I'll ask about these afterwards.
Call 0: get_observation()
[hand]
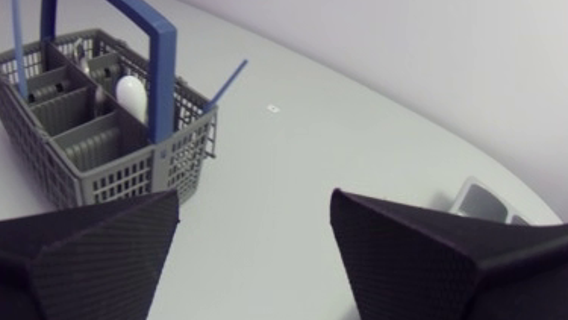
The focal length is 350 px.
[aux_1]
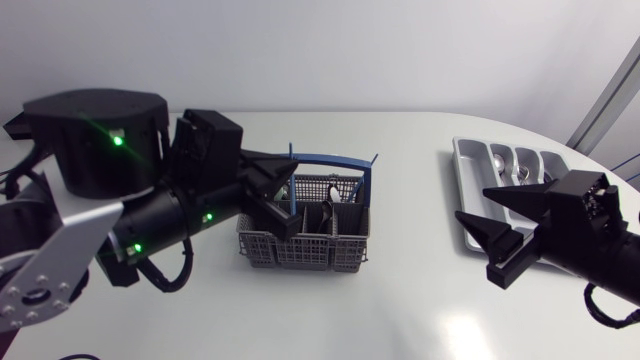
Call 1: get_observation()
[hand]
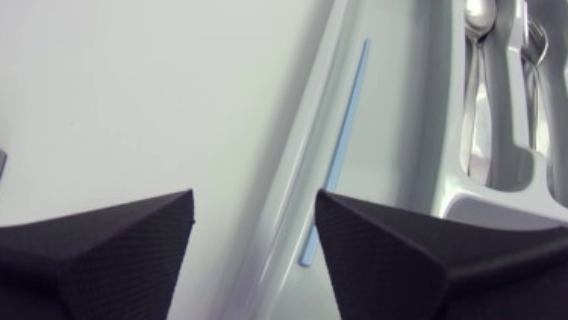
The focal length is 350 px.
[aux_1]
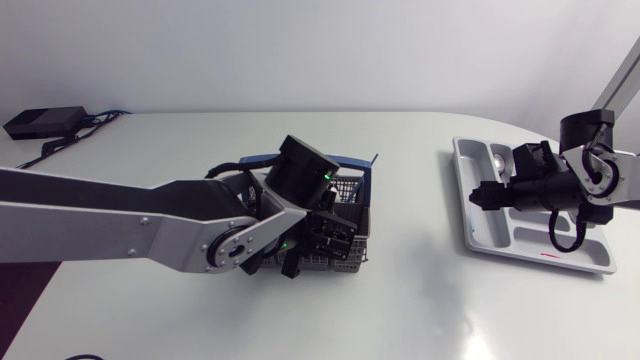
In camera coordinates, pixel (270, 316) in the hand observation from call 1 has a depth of 18 cm.
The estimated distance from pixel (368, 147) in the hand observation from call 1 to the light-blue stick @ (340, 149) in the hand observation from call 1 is 2 cm.
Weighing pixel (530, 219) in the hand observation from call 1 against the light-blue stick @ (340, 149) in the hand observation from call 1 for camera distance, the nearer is pixel (530, 219) in the hand observation from call 1.
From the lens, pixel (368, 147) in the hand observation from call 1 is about 23 cm away.
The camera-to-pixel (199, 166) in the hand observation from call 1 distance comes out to 23 cm.
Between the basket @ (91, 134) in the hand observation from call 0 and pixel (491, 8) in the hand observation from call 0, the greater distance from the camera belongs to pixel (491, 8) in the hand observation from call 0.
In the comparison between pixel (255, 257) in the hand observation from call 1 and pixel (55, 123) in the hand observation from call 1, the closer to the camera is pixel (255, 257) in the hand observation from call 1.
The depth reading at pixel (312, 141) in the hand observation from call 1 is 20 cm.
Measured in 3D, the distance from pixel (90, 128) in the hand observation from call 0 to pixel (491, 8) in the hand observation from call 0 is 71 cm.
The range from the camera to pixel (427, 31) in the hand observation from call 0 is 64 cm.
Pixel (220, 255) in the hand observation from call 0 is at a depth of 33 cm.
